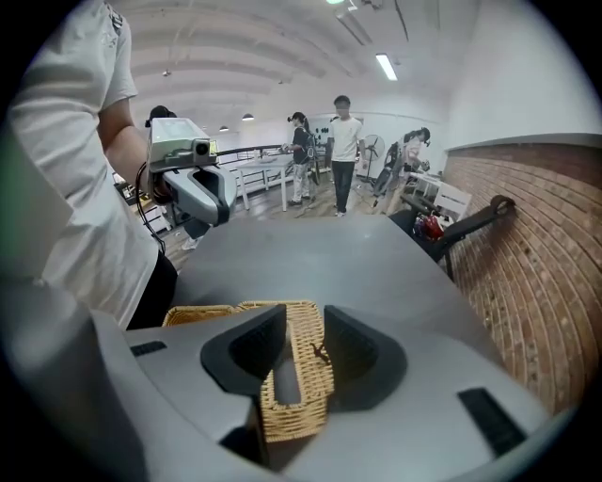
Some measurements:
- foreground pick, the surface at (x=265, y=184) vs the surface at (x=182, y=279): The surface at (x=182, y=279).
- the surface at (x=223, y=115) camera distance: 138.5 inches.
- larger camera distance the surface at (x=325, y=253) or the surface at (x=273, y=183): The surface at (x=273, y=183).
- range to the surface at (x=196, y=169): 6.2 inches.
